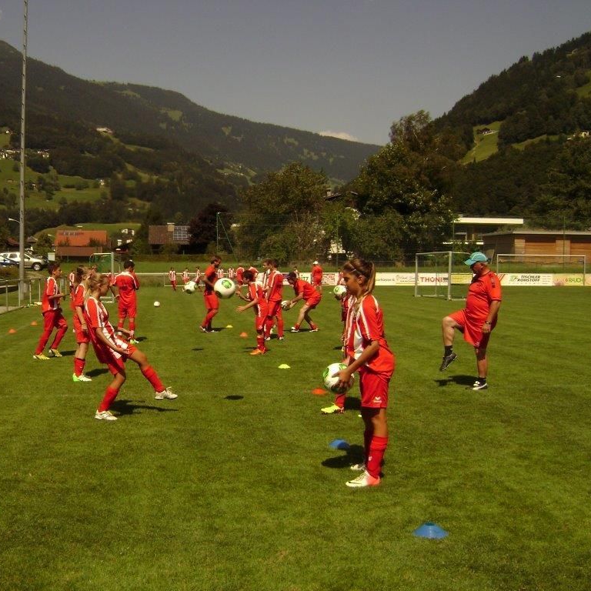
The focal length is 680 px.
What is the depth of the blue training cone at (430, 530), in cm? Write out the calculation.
Endpoints: (414, 530), (447, 534)
True span ≈ 25.1 cm
Span in pixels = √((447 − 414)² + (534 − 530)²) = 33 px
Depth = focal length × true span / span in pixels = 680 × 25.1 / 33 = 517.2 cm
